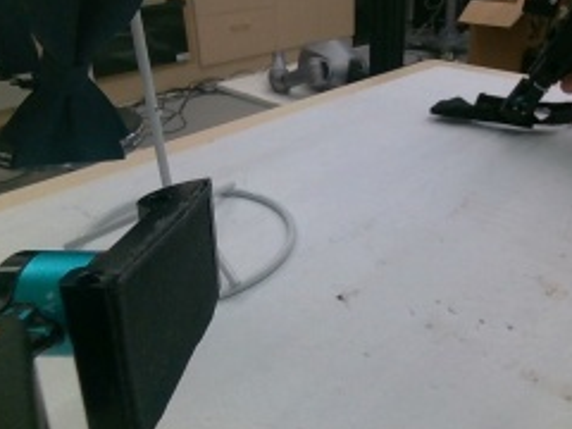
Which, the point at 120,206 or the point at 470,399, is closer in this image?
the point at 470,399

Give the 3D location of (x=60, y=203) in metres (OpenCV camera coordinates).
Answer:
(-0.160, -0.008, 0.397)

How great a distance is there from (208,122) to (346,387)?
2.247 m

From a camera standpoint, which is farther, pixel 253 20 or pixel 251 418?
pixel 253 20

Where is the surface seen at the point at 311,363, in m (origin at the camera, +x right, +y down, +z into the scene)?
(0.012, 0.068, 0.243)

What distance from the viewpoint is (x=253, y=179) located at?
417mm

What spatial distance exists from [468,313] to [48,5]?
0.229 metres

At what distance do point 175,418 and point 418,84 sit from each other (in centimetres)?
52.1

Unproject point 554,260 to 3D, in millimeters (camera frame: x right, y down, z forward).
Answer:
(162, 29, 296)

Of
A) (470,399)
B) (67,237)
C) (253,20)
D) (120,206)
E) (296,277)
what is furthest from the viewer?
(253,20)

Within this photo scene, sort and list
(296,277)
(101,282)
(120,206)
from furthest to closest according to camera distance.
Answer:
(120,206) > (296,277) > (101,282)

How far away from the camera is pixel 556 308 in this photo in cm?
25.9

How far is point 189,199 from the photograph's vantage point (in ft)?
0.303

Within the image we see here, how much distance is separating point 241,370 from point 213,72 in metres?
2.874

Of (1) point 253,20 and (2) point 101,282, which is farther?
(1) point 253,20

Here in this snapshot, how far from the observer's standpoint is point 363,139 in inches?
18.90

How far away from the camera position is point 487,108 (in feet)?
1.591

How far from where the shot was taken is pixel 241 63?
10.018 feet

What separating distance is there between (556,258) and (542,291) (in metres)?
0.037

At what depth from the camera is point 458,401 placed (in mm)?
216

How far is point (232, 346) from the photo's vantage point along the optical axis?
257 millimetres

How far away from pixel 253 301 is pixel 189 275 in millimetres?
201

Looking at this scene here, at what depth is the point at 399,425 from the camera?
210 millimetres
